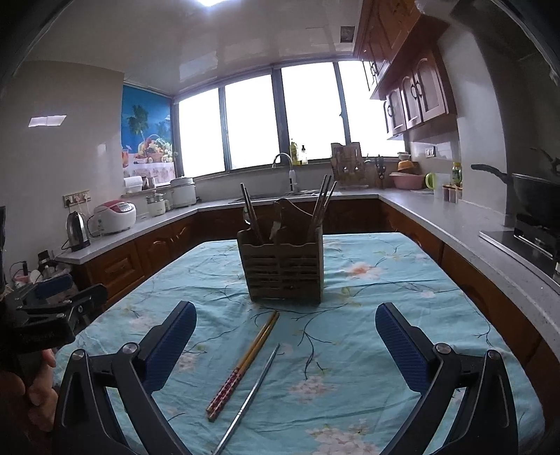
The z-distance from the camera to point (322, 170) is 198.4 cm.
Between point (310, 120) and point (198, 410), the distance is 235.9 cm.
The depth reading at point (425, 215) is 70.0 cm.
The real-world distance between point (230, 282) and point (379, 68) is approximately 173.8 cm.
